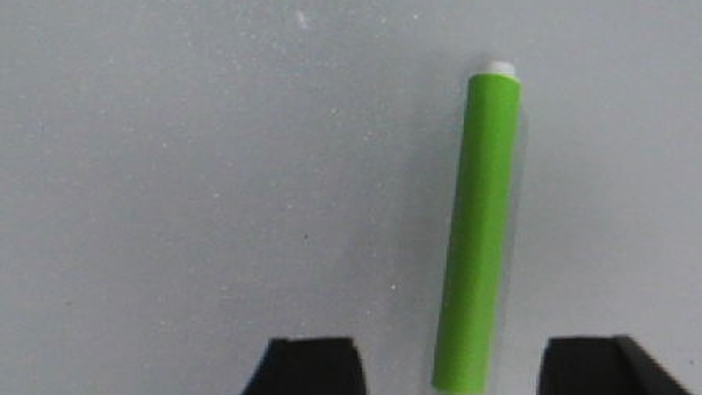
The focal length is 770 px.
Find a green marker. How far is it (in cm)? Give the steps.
Position in the image: (467, 317)
Edges: (444, 288), (497, 294)
Size in the image = √((497 − 444)² + (294 − 288)²) = 53 px
True size ≈ 1.6 cm
Depth = focal length × true size / size in the image = 770 × 1.6 / 53 = 23.2 cm
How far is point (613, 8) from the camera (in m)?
0.242
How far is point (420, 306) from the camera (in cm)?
23.1
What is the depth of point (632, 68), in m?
0.240
